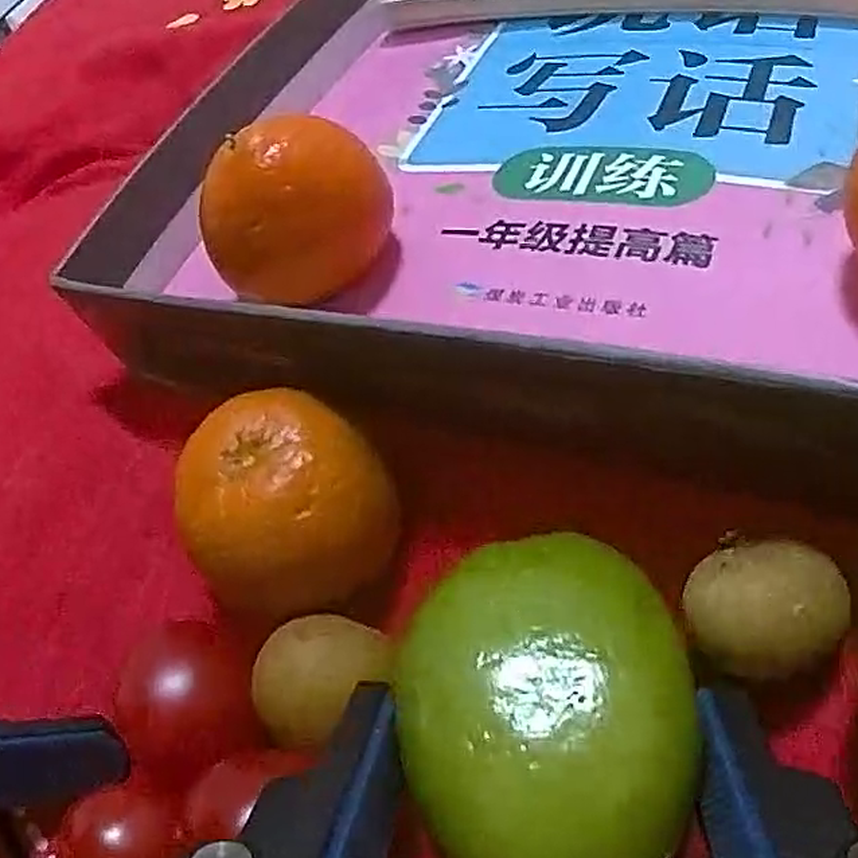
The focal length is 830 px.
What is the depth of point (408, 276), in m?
0.171
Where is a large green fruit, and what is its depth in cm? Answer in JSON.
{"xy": [550, 740], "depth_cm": 9.4}
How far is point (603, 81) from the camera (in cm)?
19.4
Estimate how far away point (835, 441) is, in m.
0.107
